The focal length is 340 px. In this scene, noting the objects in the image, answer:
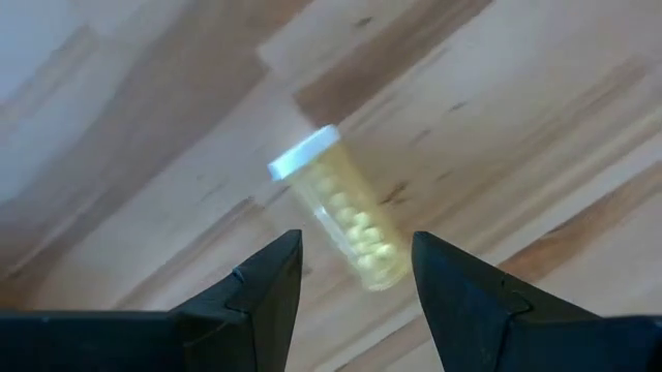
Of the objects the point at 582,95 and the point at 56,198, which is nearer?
the point at 582,95

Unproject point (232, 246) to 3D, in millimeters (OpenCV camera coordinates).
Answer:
(-48, 28, 160)

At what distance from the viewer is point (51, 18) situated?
14.8 centimetres

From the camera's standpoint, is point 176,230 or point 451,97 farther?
point 176,230

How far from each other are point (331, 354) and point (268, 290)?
11.8 cm

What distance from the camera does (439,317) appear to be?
0.087 metres

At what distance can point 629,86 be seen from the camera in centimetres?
13.1

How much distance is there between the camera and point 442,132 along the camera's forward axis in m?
0.141

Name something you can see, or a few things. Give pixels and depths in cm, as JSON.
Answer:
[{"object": "white cap", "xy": [303, 153], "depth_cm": 14.4}, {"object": "yellow bottle", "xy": [347, 223], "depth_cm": 14.7}]

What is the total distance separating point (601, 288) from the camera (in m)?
0.147

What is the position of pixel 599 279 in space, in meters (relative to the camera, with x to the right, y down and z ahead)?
(0.117, 0.040, 0.146)

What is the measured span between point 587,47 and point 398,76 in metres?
0.073

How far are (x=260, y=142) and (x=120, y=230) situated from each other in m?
0.085

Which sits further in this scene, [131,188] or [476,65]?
[131,188]

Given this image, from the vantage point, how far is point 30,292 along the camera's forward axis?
0.175 metres

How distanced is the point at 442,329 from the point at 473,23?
11.6 cm

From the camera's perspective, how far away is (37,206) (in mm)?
166

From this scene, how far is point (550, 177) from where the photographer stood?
0.460ft
